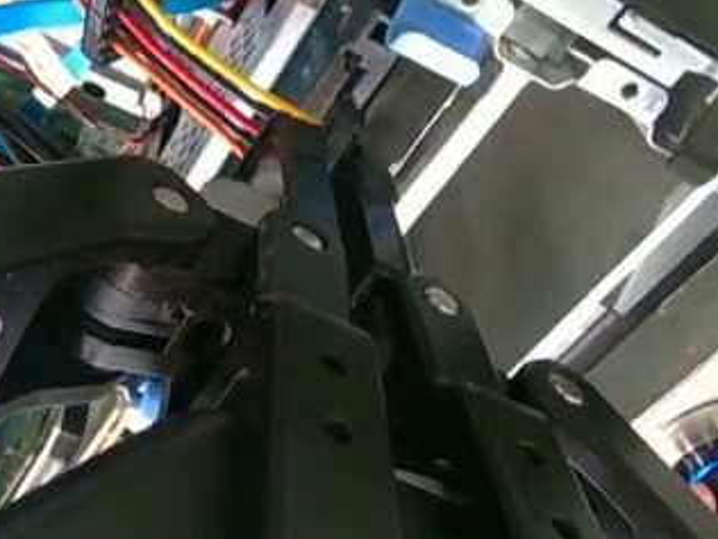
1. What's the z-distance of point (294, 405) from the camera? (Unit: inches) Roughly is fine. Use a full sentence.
The camera sees point (294, 405) at a depth of 3 inches.
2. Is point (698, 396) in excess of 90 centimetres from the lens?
no
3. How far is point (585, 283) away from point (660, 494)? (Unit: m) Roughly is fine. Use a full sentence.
Point (585, 283) and point (660, 494) are 0.09 metres apart.
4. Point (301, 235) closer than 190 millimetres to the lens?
yes
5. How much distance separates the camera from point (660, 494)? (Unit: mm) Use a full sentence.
The z-distance from the camera to point (660, 494) is 108 millimetres.
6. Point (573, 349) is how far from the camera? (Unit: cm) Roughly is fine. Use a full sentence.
Point (573, 349) lies at roughly 19 centimetres from the camera.
